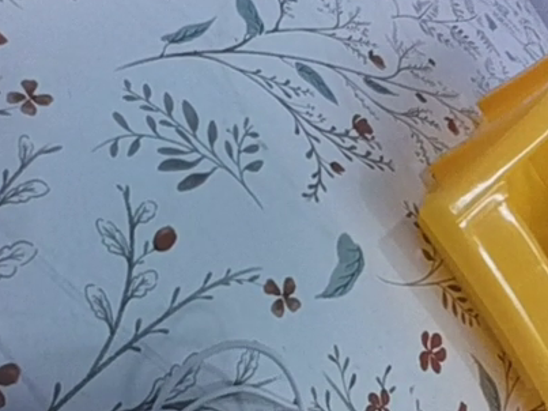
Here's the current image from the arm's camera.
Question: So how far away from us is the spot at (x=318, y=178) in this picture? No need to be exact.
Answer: 0.16 m

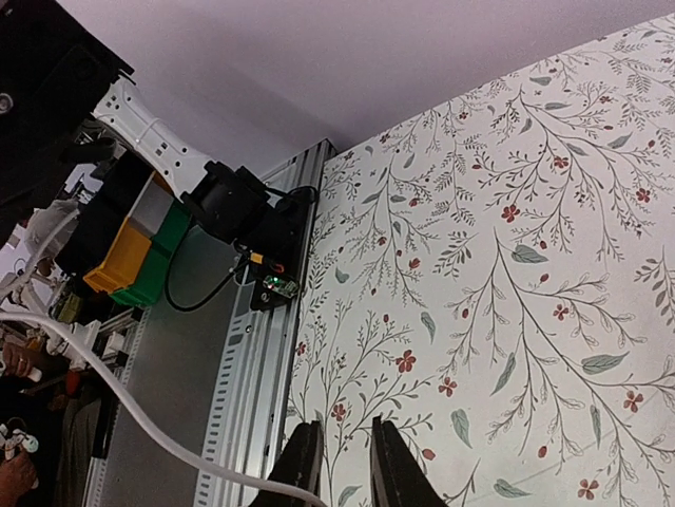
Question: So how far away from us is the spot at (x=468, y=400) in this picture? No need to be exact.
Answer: 0.24 m

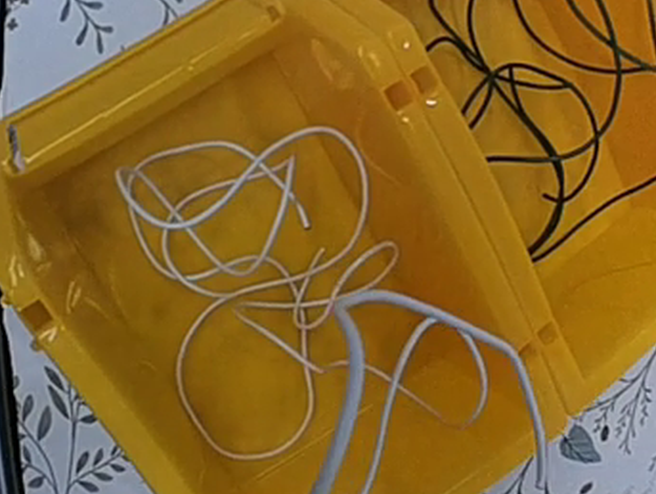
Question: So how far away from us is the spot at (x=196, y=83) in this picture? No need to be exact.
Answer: 0.20 m

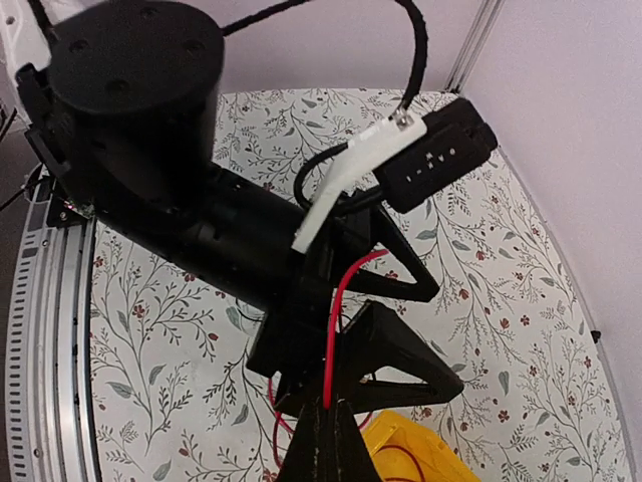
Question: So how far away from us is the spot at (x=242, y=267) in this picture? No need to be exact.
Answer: 0.15 m

